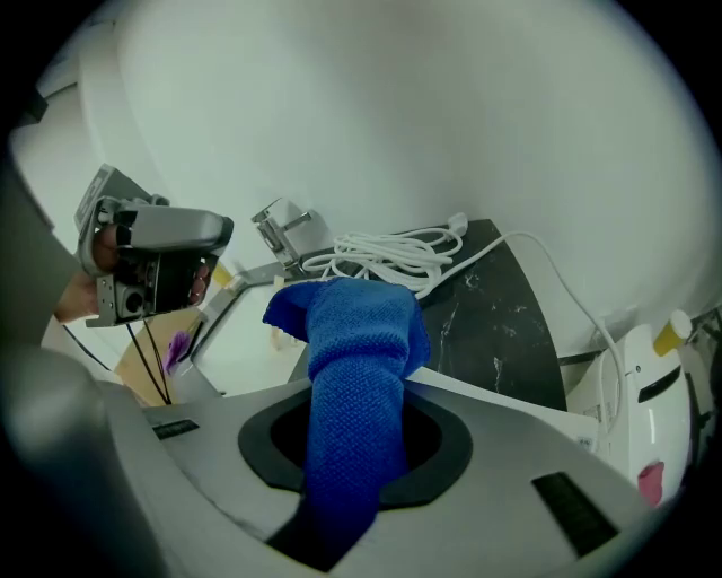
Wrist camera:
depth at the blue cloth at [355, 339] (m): 0.073
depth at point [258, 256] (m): 0.617
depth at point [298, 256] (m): 0.523
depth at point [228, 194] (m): 0.437
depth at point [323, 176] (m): 0.348
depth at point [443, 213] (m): 0.331
